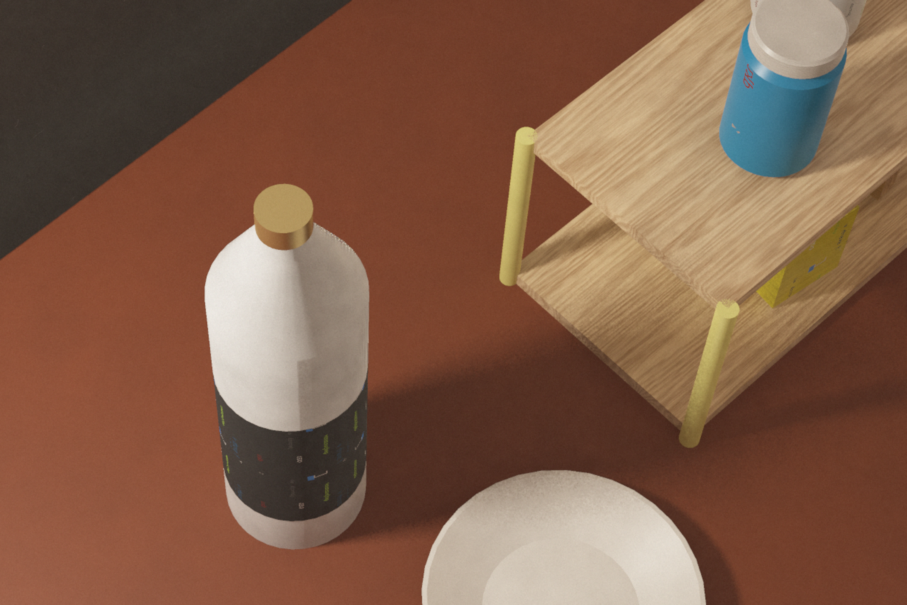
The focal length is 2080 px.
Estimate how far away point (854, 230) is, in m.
1.42
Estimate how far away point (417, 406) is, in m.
1.35
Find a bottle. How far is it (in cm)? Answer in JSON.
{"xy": [290, 373], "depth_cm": 110.6}
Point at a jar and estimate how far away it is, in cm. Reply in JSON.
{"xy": [784, 85], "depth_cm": 117.9}
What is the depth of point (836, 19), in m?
1.18
